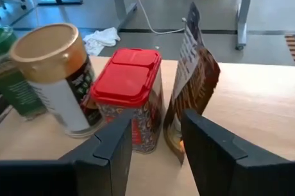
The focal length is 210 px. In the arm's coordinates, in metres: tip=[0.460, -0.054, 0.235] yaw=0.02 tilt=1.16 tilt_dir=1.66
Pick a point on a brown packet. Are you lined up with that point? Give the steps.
Brown packet: pixel (191, 77)
Spot straight below the gripper: (170, 187)
Gap right in the image ≈ 0.025 m
Gap up in the image ≈ 0.047 m
Image right, in the arm's axes = (cos(yaw), sin(yaw)) = (cos(0.02), sin(0.02)) = (1.000, 0.020)
Image up, in the arm's axes = (-sin(yaw), cos(yaw)) = (-0.020, 1.000)
Move = gap right × image right + gap up × image up = 0.025 × (1.000, 0.020) + 0.047 × (-0.020, 1.000) = (0.024, 0.048) m
New position = tip + move = (0.460, -0.054) + (0.024, 0.048) = (0.484, -0.006) m
Distance to move = √(0.024² + 0.048²) = 0.054 m
Lined up (within 0.02 m)? 0.054 ≥ 0.02, so no
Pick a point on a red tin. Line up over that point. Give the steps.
Red tin: pixel (144, 122)
Spot straight below the gripper: (170, 187)
Gap right in the image ≈ -0.014 m
Gap up in the image ≈ 0.033 m
Image right, in the arm's axes = (cos(yaw), sin(yaw)) = (cos(0.02), sin(0.02)) = (1.000, 0.020)
Image up, in the arm's axes = (-sin(yaw), cos(yaw)) = (-0.020, 1.000)
Move = gap right × image right + gap up × image up = -0.014 × (1.000, 0.020) + 0.033 × (-0.020, 1.000) = (-0.015, 0.033) m
New position = tip + move = (0.460, -0.054) + (-0.015, 0.033) = (0.445, -0.021) m
Distance to move = √((-0.015)² + 0.033²) = 0.036 m
Lined up before moving (within 0.02 m)? 0.036 ≥ 0.02, so no
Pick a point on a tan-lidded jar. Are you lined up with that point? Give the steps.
Tan-lidded jar: pixel (72, 97)
Spot straight below the gripper: (170, 187)
Gap right in the image ≈ -0.078 m
Gap up in the image ≈ 0.059 m
Image right, in the arm's axes = (cos(yaw), sin(yaw)) = (cos(0.02), sin(0.02)) = (1.000, 0.020)
Image up, in the arm's axes = (-sin(yaw), cos(yaw)) = (-0.020, 1.000)
Move = gap right × image right + gap up × image up = -0.078 × (1.000, 0.020) + 0.059 × (-0.020, 1.000) = (-0.079, 0.057) m
New position = tip + move = (0.460, -0.054) + (-0.079, 0.057) = (0.381, 0.003) m
Distance to move = √((-0.079)² + 0.057²) = 0.097 m
Lined up (within 0.02 m)? 0.097 ≥ 0.02, so no
